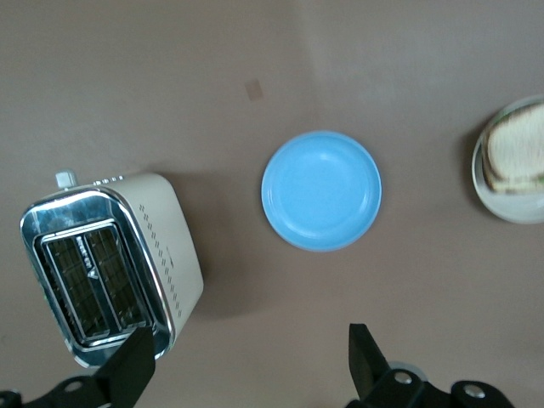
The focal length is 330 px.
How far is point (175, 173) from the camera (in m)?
0.575
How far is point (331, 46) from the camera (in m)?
0.524
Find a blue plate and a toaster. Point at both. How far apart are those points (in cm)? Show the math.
Blue plate: pixel (321, 183), depth ≈ 56.2 cm
Toaster: pixel (108, 242), depth ≈ 42.0 cm
Offset across the image ≈ 30.6 cm
Depth offset = 56.2 − 42.0 = 14.2 cm
Straight-line distance = √(offset across the image² + depth offset²) = √(30.6² + 14.2²) = 33.7 cm
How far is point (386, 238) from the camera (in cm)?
58.7
